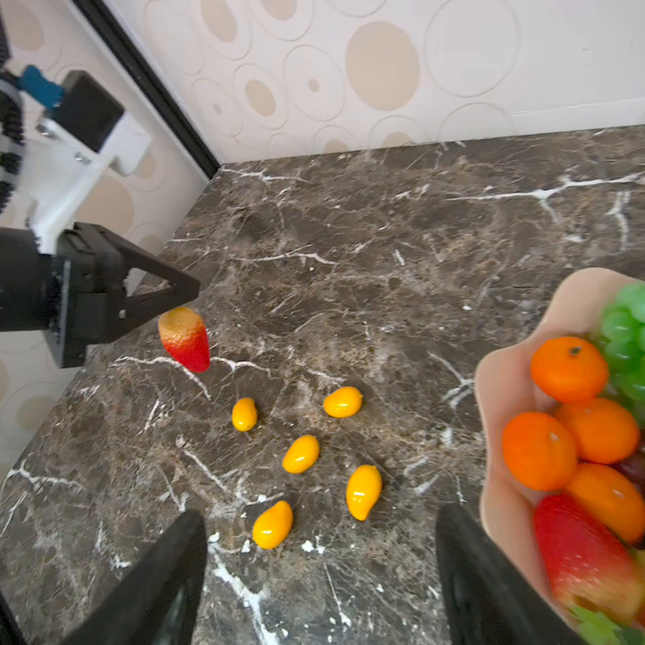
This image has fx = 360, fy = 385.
### Sideways bump of the strawberry located at (186, 337) with the gripper: leading edge is right or left, camera view?
Left

### In which direction, left or right, would the bowl located at (499, 385) travel across the frame if it were taken away from the middle?
Right

### If the bowl located at (499, 385) gets towed away from the middle of the image, which side goes last, right or left?
Left

### Which half of the picture would contain the strawberry located at (186, 337), left or right, after a flip that keeps the left and right edges where they are?
Left

